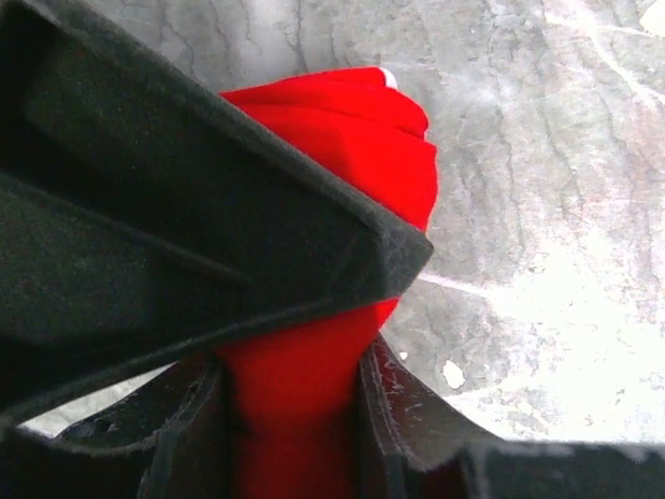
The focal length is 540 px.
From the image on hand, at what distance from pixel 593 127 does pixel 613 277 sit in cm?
4.1

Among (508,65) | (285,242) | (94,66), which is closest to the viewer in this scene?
(94,66)

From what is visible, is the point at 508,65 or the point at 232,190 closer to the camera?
the point at 232,190

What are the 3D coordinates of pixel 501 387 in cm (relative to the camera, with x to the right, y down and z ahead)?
(4.9, 4.0, 15.3)

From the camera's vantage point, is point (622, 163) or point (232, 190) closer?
point (232, 190)

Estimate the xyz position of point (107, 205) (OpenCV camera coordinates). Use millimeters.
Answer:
(-31, -6, 74)

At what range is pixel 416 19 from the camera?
5.44 inches

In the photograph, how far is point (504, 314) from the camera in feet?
0.49

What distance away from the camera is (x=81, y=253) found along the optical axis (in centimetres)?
7.5

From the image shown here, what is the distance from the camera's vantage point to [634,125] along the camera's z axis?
0.458 ft

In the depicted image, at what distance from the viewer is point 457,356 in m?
0.15

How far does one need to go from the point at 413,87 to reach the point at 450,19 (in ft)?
0.06

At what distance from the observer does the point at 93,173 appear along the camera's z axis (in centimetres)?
7.1

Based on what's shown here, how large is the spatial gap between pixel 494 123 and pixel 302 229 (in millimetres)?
76

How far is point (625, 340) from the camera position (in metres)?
0.15

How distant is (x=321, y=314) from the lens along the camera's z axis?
9.6 cm

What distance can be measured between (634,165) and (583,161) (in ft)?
0.04

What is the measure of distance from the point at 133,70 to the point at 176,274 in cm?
3.2

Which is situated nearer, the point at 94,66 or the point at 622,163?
the point at 94,66

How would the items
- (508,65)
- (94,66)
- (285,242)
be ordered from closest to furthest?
(94,66)
(285,242)
(508,65)

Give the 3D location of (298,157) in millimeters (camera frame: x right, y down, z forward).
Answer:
(-5, -14, 83)

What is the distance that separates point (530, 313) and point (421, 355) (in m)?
0.03

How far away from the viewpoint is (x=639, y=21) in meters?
0.14
